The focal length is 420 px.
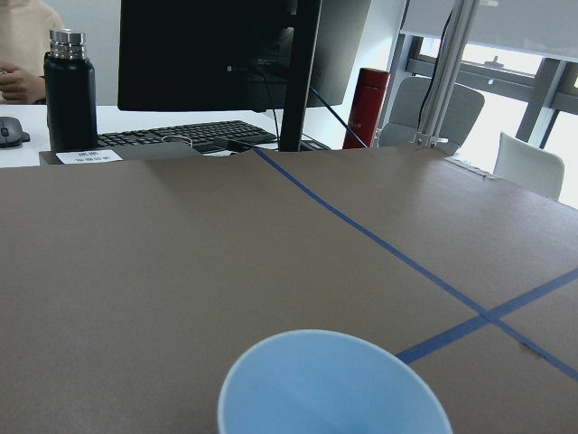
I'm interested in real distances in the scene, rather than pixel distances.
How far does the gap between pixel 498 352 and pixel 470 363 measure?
0.03 meters

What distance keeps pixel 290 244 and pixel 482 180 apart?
0.44m

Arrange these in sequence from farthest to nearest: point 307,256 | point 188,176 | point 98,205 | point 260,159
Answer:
point 260,159
point 188,176
point 98,205
point 307,256

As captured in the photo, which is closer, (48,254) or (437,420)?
(437,420)

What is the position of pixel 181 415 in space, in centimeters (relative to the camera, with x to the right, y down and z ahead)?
(-5.7, 10.6, 22.1)

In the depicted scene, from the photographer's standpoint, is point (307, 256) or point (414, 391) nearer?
point (414, 391)

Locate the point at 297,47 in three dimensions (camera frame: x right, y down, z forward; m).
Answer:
(0.013, -0.272, 0.674)

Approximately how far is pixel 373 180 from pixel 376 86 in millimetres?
297

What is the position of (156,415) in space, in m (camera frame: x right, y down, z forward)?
(-0.070, 0.105, 0.218)

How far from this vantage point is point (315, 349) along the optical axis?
17.1 cm

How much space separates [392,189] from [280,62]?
1.077 feet

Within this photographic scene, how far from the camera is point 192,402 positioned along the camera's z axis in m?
0.23

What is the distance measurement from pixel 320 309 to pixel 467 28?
63.0 cm

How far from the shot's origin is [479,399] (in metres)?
0.26

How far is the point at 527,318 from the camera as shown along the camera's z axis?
1.157 ft

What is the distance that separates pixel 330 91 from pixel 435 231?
50.7cm

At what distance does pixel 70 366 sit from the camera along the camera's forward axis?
237 mm

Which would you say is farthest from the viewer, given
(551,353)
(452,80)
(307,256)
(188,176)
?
(452,80)

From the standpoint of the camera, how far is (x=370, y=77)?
81.5 cm

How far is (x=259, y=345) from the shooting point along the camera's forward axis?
0.16 m

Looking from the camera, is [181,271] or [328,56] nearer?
[181,271]

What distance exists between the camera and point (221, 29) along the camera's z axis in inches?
25.60

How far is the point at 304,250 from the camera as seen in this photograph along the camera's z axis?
397mm
